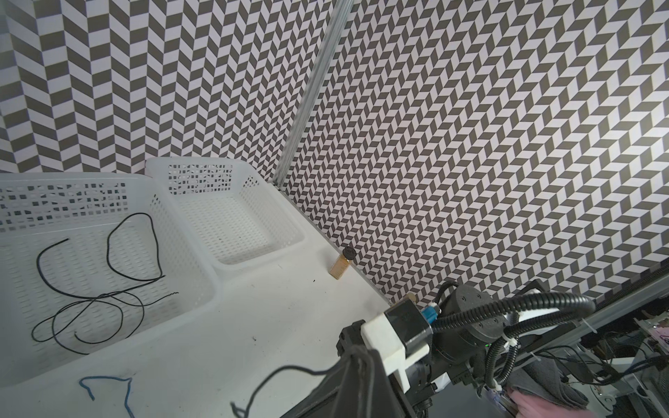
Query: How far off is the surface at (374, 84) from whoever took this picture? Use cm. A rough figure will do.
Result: Approximately 69 cm.
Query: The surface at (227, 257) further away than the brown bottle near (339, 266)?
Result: No.
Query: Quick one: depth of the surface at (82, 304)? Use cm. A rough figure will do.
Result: Approximately 41 cm.
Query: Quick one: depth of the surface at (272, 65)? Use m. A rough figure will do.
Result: Approximately 0.64 m.
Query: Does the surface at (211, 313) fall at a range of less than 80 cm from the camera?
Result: Yes.
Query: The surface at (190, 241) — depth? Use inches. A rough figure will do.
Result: Approximately 19 in.
